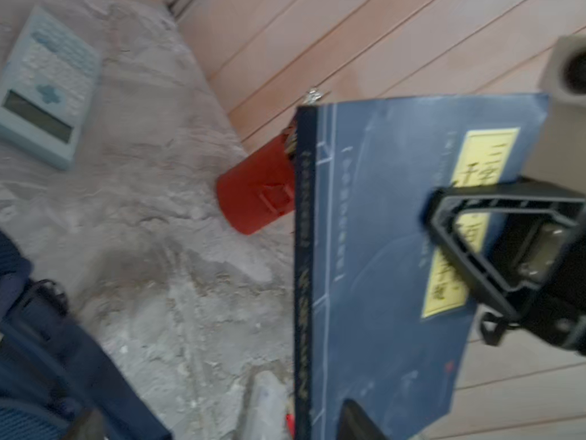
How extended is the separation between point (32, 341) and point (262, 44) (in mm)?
585

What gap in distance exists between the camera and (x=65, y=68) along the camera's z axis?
1.122ft

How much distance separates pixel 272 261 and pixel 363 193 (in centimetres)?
42.3

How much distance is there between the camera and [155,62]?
509 mm

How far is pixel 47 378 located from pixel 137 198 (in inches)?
8.70

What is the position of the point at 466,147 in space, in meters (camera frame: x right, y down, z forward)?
(0.074, -0.030, 0.186)

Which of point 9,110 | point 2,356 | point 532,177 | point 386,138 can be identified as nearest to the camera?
point 386,138

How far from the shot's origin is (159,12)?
576 millimetres

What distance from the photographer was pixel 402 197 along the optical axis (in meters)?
0.17

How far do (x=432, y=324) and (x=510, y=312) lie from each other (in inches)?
1.50

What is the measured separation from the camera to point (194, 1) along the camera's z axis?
25.47 inches

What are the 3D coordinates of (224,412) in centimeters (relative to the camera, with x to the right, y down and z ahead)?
(-7.0, 17.8, 37.9)

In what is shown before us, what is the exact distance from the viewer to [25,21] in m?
0.34

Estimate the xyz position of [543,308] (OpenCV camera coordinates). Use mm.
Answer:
(121, 40, 221)

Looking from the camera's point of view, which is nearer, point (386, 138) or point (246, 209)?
point (386, 138)

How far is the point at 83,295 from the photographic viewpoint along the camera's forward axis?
0.29m

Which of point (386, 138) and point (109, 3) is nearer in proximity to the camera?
point (386, 138)

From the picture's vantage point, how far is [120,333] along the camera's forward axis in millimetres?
310

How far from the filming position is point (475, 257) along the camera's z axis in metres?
0.21

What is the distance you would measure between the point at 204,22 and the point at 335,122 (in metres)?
0.64

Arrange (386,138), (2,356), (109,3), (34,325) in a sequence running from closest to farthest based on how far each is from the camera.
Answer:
(386,138) → (2,356) → (34,325) → (109,3)

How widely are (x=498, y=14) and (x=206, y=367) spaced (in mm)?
565

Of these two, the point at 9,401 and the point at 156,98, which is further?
the point at 156,98
